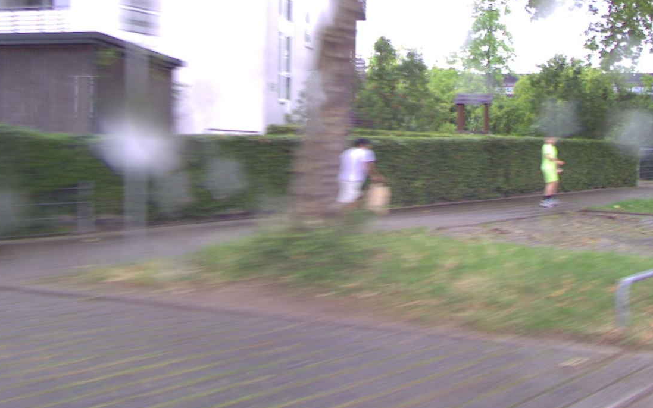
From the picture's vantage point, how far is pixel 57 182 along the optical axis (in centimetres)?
847

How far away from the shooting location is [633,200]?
13.2 m

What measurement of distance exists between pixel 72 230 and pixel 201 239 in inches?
80.0

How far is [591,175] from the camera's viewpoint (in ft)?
55.8

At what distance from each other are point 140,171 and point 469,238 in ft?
16.5

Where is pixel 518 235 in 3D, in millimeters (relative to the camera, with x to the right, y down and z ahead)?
(3056, 472, 9270)

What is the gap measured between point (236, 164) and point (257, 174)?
0.43 meters

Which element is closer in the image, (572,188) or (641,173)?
(572,188)

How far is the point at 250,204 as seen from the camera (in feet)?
33.6

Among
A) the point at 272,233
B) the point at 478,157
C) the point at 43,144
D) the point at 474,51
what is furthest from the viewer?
the point at 474,51

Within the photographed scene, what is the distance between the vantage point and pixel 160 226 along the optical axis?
9.29 m

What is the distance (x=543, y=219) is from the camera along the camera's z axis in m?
10.9

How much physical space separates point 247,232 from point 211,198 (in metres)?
2.96

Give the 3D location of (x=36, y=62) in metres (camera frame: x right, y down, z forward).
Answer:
(-4.88, -2.32, 10.17)

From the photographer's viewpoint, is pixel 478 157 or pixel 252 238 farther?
pixel 478 157

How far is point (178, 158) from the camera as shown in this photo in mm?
9441

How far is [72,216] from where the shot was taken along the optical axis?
9.86 m

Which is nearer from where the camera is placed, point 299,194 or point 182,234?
point 299,194

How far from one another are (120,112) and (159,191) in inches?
89.4

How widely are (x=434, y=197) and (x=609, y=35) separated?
475 inches

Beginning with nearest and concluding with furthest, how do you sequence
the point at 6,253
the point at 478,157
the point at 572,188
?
1. the point at 6,253
2. the point at 478,157
3. the point at 572,188

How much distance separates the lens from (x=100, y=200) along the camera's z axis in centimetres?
885

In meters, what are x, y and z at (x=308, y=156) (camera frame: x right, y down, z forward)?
(-0.19, -0.50, 6.52)
